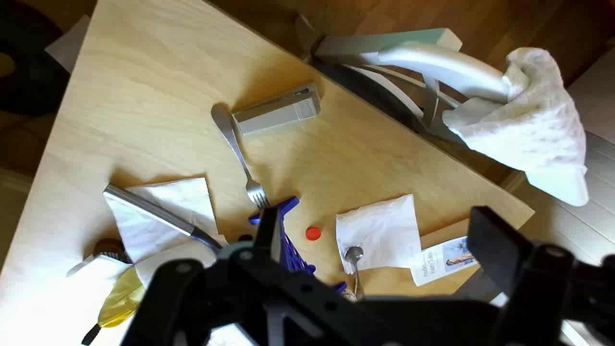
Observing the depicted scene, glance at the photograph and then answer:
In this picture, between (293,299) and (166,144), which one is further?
(166,144)

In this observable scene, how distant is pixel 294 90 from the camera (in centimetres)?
55.2

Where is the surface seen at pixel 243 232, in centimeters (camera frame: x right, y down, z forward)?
(-12.9, 11.1, 68.4)

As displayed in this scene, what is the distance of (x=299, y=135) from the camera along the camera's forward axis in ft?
1.97

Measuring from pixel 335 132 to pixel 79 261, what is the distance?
52.1 centimetres

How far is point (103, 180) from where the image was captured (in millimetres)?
579

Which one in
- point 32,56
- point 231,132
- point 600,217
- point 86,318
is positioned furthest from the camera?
point 600,217

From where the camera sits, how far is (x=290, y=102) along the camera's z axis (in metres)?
0.53

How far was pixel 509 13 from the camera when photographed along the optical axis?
1.33 meters

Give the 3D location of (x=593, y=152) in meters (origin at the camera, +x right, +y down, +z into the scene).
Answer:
(1.095, -0.091, 1.365)

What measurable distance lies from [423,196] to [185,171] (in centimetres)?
45.7

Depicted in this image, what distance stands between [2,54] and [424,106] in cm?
120.9

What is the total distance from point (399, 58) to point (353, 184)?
27.1 cm

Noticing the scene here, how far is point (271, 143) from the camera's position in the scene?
0.60 m

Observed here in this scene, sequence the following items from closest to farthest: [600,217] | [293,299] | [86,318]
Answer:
[293,299]
[86,318]
[600,217]

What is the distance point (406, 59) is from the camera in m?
0.46

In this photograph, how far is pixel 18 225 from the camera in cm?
59.2

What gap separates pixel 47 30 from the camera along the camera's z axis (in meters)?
1.05

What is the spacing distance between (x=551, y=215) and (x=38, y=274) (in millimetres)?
1652

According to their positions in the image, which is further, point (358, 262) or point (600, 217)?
point (600, 217)

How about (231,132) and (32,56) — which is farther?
(32,56)

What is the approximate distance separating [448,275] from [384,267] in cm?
17.2

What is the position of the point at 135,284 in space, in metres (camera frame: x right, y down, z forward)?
(-0.313, 0.195, 0.632)
